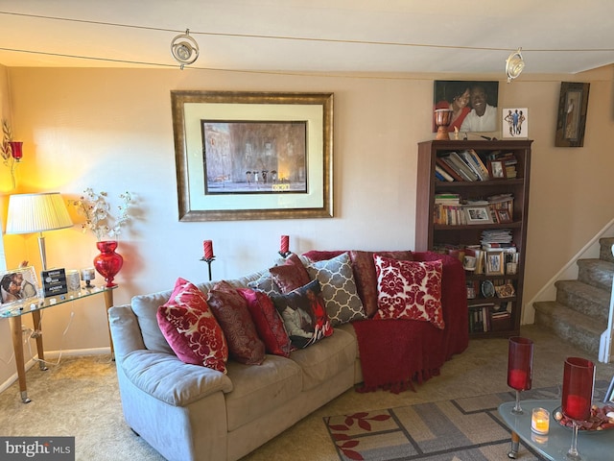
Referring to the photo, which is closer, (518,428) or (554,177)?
(518,428)

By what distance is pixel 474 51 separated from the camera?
2930 mm

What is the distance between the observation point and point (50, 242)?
10.7 feet

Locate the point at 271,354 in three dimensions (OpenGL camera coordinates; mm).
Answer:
(-203, -721, -2328)

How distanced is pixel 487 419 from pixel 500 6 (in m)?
2.33

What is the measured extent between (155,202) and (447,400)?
2.65m

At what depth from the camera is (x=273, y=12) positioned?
2168 mm

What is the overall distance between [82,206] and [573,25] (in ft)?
12.0

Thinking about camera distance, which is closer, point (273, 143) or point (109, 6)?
point (109, 6)

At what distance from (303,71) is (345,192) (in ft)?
3.55

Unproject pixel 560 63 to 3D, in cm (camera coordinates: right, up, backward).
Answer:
(211, 138, -333)

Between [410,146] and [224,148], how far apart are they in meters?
1.63

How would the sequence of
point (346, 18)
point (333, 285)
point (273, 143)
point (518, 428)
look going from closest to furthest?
point (518, 428)
point (346, 18)
point (333, 285)
point (273, 143)

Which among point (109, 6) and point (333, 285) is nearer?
point (109, 6)

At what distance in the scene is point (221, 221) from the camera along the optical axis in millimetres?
3408

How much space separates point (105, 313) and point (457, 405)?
282 centimetres

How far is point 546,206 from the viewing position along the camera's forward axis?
3.82 m

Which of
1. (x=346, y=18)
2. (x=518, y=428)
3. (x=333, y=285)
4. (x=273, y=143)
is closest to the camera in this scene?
(x=518, y=428)

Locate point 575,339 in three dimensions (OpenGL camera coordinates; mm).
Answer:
(2297, -933, -3438)

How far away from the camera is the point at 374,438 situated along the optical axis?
224 centimetres

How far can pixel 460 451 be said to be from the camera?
2.13m

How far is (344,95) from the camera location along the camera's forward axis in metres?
3.45

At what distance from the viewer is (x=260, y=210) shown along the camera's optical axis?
3.44 m
